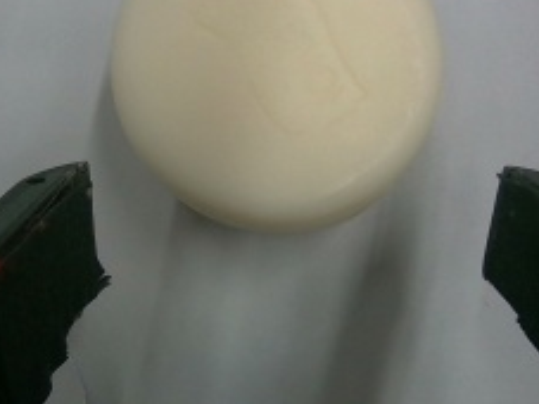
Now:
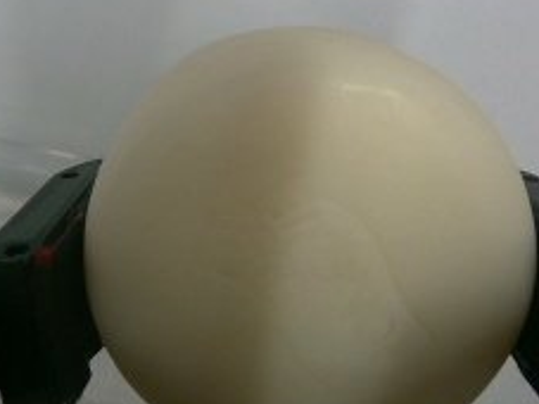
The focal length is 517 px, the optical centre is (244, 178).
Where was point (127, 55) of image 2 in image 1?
out of view
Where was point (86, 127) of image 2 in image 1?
out of view
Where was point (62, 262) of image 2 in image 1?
on the gripper
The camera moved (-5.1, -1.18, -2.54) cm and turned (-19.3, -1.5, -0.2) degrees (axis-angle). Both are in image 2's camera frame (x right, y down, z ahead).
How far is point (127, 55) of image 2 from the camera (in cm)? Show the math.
Same point in image 1: out of view, so can't triangulate
Depth ≈ 15.5 cm
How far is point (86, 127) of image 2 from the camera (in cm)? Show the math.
Same point in image 1: out of view, so can't triangulate
Depth ≈ 16.2 cm
